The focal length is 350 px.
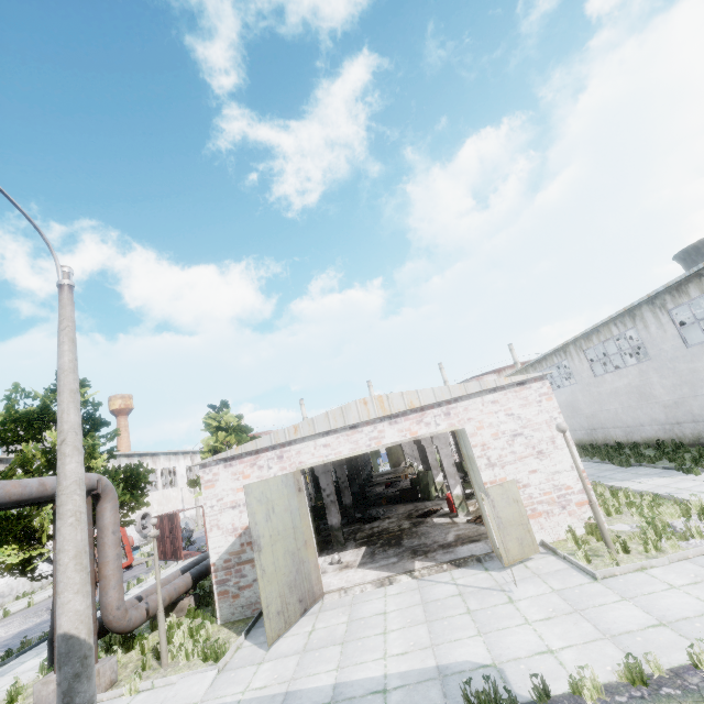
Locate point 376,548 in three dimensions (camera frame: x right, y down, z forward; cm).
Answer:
(104, 822, 1473)

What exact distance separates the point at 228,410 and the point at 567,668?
2361 centimetres

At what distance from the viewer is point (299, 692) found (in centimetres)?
680

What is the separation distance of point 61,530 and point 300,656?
5925 mm

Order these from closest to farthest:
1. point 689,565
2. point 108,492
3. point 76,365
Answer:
1. point 76,365
2. point 689,565
3. point 108,492

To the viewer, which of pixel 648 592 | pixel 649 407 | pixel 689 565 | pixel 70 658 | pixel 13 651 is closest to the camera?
pixel 70 658

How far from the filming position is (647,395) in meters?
20.8

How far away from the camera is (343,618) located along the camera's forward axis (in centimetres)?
940

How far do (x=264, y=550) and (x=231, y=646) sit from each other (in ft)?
8.86

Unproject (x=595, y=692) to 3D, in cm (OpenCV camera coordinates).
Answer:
(347, 485, 501)

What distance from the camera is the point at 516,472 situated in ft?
37.8

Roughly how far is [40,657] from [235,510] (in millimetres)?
8838

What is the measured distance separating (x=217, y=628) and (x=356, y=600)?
14.9 ft

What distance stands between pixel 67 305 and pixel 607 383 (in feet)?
94.7

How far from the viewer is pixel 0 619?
20.2 m

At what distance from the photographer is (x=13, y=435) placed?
37.6 ft

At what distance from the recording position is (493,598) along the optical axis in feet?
27.7

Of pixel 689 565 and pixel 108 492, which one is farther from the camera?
pixel 108 492

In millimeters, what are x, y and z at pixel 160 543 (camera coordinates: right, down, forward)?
(-14442, 14442, 26484)

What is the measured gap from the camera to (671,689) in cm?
483

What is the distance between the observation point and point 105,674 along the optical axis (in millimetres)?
8844

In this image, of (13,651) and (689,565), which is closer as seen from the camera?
(689,565)

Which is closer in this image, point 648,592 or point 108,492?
point 648,592
